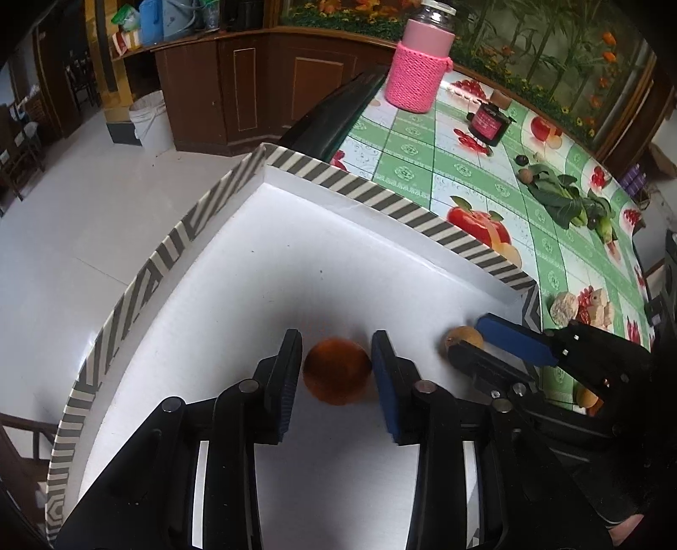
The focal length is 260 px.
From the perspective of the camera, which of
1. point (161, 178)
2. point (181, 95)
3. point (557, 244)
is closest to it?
point (557, 244)

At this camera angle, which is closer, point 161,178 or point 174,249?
point 174,249

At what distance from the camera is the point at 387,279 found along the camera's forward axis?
16.7 centimetres

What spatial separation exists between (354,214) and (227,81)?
126.8 cm

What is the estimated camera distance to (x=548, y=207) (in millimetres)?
268

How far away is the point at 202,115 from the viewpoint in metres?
1.055

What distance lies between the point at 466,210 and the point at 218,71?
1255mm

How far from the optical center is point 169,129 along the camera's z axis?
1179 millimetres

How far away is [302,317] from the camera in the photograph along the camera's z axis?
14.3 cm

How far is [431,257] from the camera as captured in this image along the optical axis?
0.175m

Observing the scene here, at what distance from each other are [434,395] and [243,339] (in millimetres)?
99

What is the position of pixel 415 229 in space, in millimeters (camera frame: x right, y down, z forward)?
(53, -31, 167)

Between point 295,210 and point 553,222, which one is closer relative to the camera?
point 295,210

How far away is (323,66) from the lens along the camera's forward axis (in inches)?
35.65

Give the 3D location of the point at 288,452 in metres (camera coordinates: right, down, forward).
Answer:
(-0.024, 0.088, 0.108)

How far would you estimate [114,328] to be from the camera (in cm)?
8.6

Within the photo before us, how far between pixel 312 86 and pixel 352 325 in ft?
4.225

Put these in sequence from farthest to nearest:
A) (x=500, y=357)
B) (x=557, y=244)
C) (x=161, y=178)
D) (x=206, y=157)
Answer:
(x=206, y=157) → (x=161, y=178) → (x=557, y=244) → (x=500, y=357)

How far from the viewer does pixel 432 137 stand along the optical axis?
0.959 feet

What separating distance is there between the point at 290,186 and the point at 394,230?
0.259ft

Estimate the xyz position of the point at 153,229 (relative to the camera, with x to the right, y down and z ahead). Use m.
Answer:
(-0.869, -0.223, 1.013)

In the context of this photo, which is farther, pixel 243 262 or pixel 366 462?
pixel 243 262

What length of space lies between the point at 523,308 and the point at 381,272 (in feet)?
0.375
